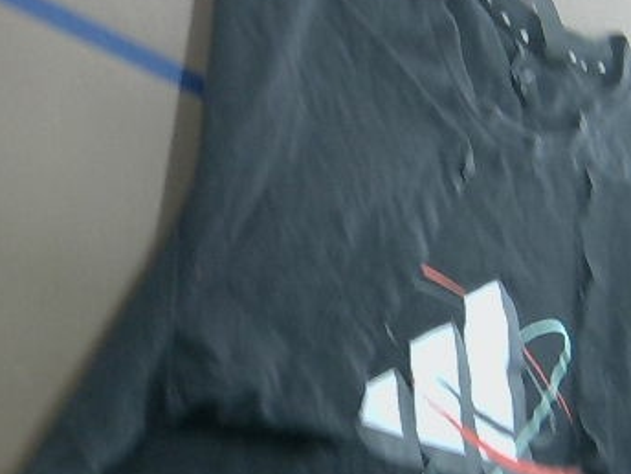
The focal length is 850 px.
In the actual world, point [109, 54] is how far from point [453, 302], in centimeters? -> 24.0 centimeters
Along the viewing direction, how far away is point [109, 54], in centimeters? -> 34.9 centimeters
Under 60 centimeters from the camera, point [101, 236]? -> yes
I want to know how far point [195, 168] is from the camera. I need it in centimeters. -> 36.9 centimeters
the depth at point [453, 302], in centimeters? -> 48.6 centimeters
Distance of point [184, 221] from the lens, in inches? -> 14.3 inches
